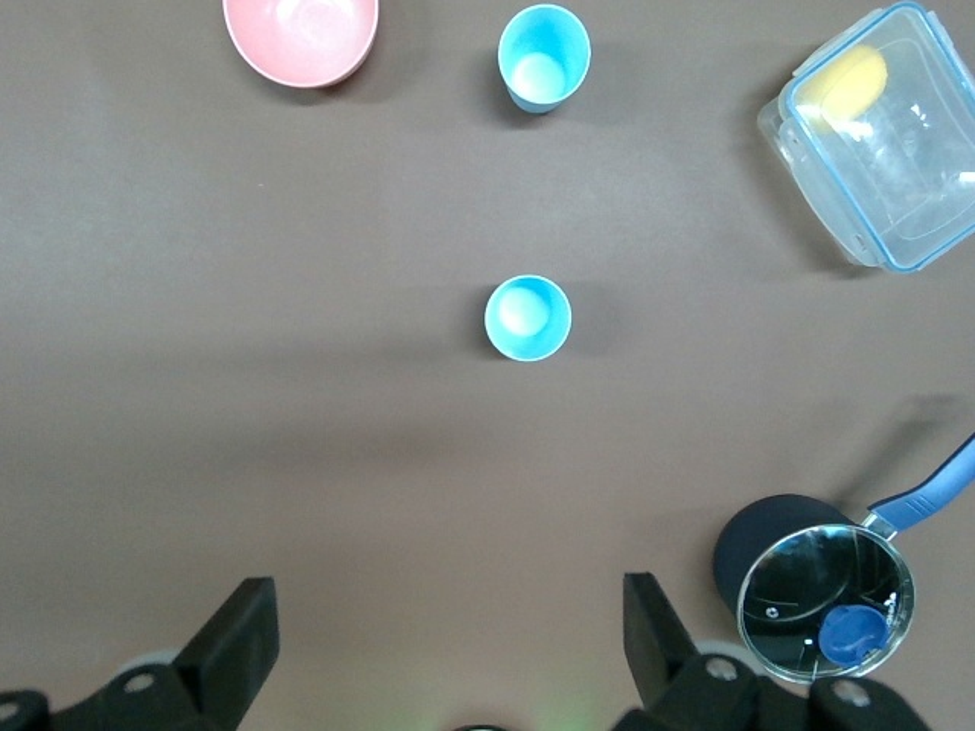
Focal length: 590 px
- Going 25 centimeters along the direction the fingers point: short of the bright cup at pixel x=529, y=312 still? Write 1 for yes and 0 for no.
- 1
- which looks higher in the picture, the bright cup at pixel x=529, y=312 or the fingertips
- In the picture, the bright cup at pixel x=529, y=312 appears higher than the fingertips.
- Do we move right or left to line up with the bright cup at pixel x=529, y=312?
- Right, judging by the image.
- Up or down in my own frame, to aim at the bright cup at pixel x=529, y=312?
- Up, as the camera sees it.
